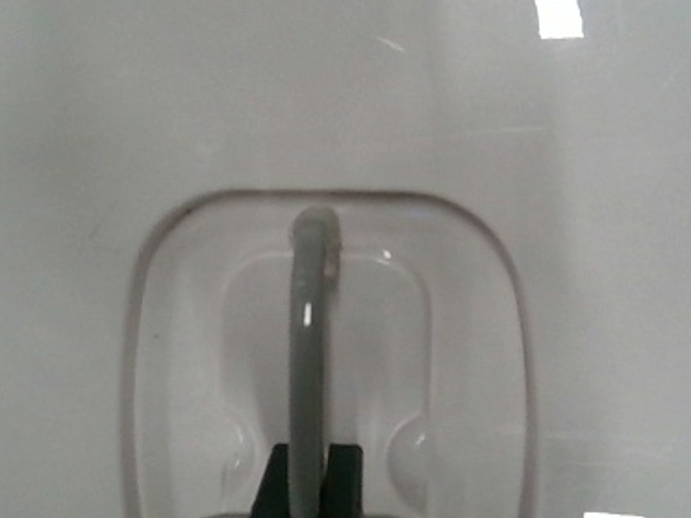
The actual distance between the lid seen at column 688, row 252 and the point at column 378, row 439 is close to 7.9 cm.
The distance from the camera to the lid seen at column 688, row 252 is 14.9 cm.
The distance separating the point at column 569, row 15 and the point at column 597, row 271 is roughly 5.4 cm.
The camera sees the point at column 404, row 141 at a depth of 15.3 cm.
Relative to the camera, the point at column 597, row 271 sits at a depth of 15.2 cm.
The point at column 149, row 296 appears at a camera distance of 16.6 cm.
